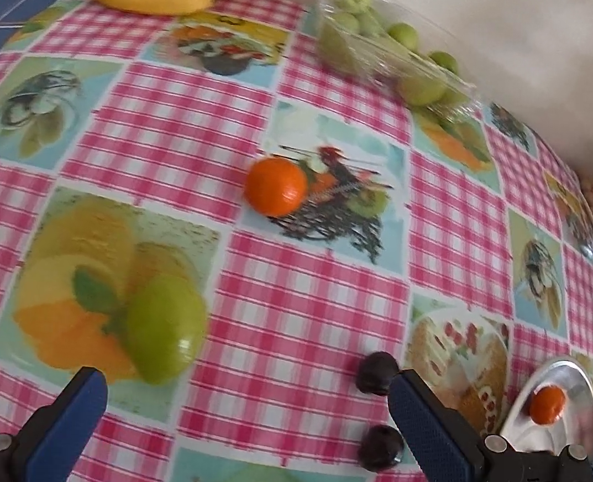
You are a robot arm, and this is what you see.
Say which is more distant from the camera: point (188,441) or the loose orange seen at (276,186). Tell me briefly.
The loose orange seen at (276,186).
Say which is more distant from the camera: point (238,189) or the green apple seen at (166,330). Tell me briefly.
Point (238,189).
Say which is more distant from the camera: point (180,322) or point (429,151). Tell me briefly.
Point (429,151).
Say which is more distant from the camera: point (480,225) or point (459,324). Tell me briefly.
Point (480,225).
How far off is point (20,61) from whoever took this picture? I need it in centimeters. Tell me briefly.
20.3 cm from the camera.
